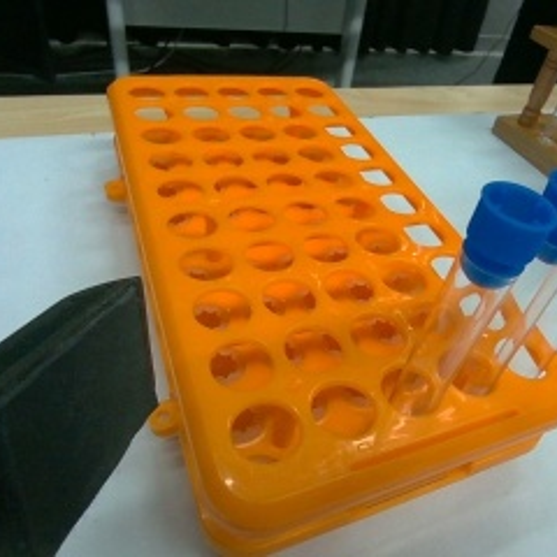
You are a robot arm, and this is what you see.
right or left: where does the orange rack at (300, 247) have to go to get to the blue cap at (516, 219)?

Right

Does the blue cap at (516, 219) have a width smaller than 3cm?

Yes

The blue cap at (516, 219) doesn't move, so does the orange rack at (300, 247) have to travel farther from the camera or closer to the camera to get to it?

Closer

